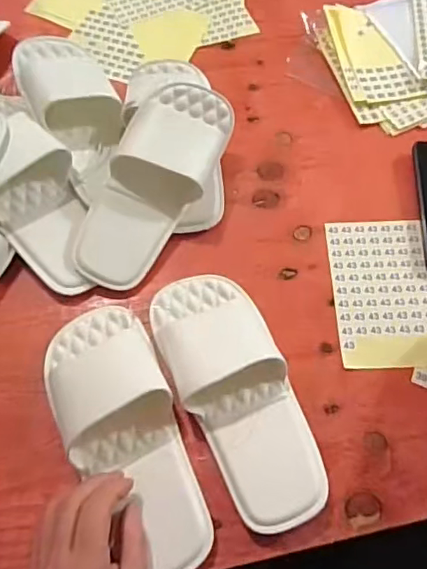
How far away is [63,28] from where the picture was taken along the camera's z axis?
709 millimetres

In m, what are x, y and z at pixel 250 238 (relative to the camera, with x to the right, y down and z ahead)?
(0.039, -0.050, 0.563)

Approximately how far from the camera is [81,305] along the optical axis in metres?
0.531

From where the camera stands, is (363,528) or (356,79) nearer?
(363,528)

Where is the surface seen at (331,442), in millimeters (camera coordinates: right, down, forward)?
(102, 134, 477)

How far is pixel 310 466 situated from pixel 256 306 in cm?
15.0

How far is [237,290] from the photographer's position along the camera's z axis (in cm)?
52.7

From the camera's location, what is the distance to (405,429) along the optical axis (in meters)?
0.481

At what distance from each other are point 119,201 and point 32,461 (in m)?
0.246

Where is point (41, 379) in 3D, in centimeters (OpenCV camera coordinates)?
(-15.1, 8.2, 50.0)

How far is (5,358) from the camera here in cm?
51.2

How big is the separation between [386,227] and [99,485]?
36.8cm

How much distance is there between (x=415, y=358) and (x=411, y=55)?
390 mm

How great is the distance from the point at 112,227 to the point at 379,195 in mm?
291

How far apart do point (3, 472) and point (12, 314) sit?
0.457ft

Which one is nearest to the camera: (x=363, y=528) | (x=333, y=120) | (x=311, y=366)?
(x=363, y=528)

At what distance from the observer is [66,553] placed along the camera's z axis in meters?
0.401

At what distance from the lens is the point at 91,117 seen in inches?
22.74

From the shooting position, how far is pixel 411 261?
54.9cm

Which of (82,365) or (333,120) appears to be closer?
(82,365)

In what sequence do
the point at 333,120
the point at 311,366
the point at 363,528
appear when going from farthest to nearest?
the point at 333,120
the point at 311,366
the point at 363,528

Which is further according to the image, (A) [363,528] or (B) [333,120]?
(B) [333,120]

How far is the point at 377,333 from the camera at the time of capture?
20.42 inches
